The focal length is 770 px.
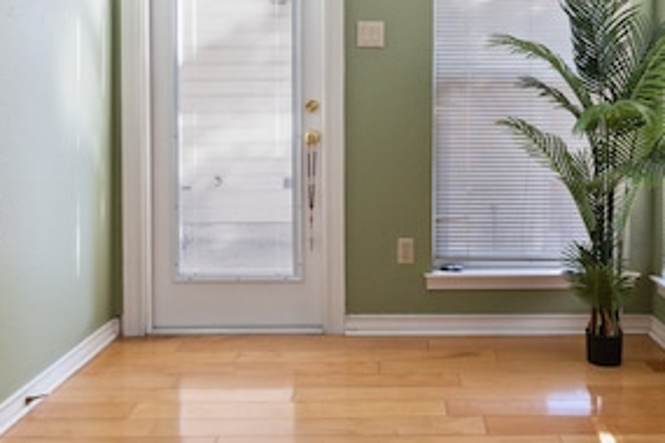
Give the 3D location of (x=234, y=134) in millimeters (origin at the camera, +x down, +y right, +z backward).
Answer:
(-397, -427, -3448)

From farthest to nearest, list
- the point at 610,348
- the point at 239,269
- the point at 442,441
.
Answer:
the point at 239,269
the point at 610,348
the point at 442,441

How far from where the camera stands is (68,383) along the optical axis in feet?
9.82

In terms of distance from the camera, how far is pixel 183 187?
3.49 meters

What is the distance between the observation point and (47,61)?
2742 millimetres

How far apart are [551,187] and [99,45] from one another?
2012 mm

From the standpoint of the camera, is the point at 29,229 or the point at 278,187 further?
the point at 278,187

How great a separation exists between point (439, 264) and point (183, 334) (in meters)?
1.18

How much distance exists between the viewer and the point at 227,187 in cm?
349

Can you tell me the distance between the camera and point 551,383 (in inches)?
111

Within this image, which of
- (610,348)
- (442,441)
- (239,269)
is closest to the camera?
(442,441)

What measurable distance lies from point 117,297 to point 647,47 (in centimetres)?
246

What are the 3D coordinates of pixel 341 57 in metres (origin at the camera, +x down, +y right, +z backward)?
(-0.72, 0.04, -3.28)

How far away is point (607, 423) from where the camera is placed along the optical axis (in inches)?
96.7

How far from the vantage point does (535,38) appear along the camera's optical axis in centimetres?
322

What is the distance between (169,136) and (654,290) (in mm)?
2238

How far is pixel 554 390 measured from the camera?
9.02 feet

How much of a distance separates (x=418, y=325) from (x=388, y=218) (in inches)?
19.3

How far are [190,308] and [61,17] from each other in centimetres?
139

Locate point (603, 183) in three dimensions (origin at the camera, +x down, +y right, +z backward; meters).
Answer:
(-0.15, 1.02, -2.82)

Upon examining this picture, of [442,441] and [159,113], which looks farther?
[159,113]

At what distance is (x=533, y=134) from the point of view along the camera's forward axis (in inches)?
115
